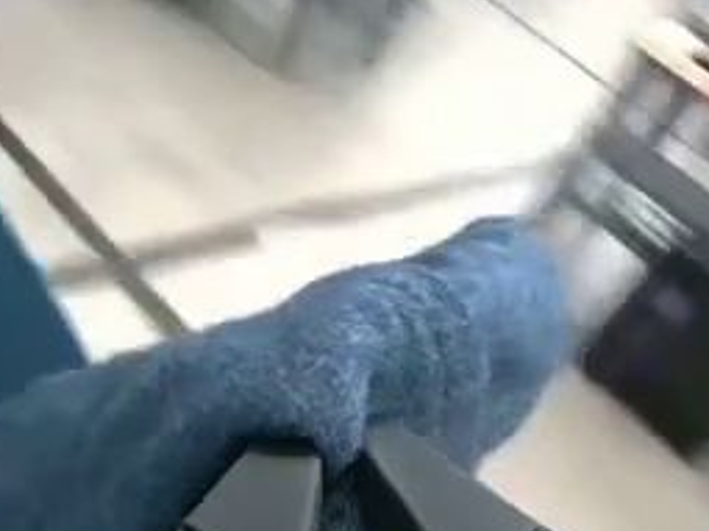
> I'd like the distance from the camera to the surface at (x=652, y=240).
109.4 in
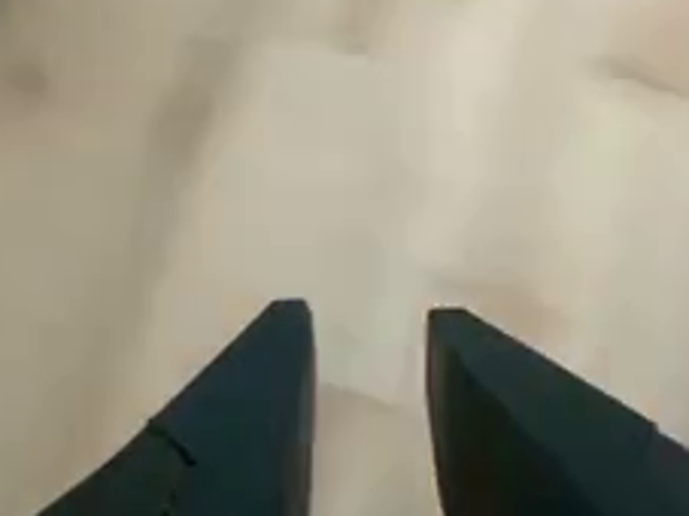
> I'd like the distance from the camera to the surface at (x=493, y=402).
3.2 in
